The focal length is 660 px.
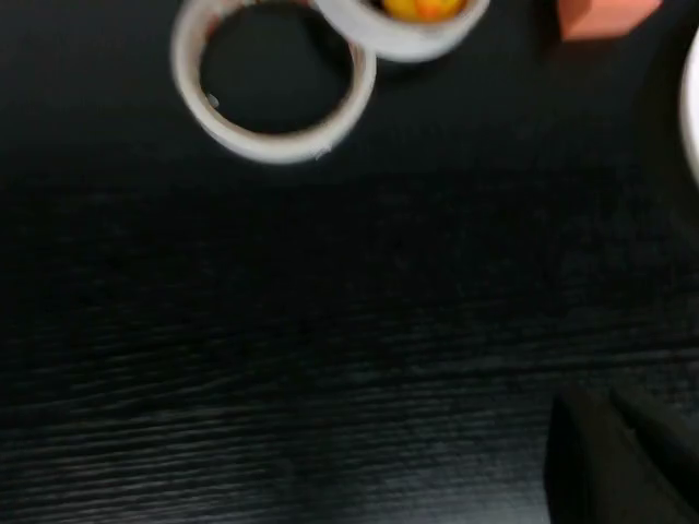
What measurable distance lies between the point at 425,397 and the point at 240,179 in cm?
13.9

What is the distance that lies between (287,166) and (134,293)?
9.5cm

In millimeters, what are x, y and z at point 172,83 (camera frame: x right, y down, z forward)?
(-84, -94, 324)

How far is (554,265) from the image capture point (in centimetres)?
33.5

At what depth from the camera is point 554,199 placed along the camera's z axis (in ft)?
1.111

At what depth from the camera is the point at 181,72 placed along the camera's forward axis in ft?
1.007

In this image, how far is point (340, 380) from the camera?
1.047ft

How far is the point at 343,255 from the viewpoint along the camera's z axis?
324 millimetres

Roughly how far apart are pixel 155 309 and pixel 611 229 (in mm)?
230

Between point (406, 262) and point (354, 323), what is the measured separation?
40 mm

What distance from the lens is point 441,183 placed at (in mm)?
333

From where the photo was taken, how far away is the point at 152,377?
310 millimetres

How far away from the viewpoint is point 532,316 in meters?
0.332

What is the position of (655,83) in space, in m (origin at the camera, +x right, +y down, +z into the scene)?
(0.163, -0.102, 0.351)

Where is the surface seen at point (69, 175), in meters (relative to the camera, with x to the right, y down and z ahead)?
(-0.130, -0.048, 0.314)

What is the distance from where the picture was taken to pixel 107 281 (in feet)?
1.021

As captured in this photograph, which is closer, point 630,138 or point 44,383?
point 44,383

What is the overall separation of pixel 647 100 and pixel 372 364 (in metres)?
0.199

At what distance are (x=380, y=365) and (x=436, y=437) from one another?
4.4 centimetres
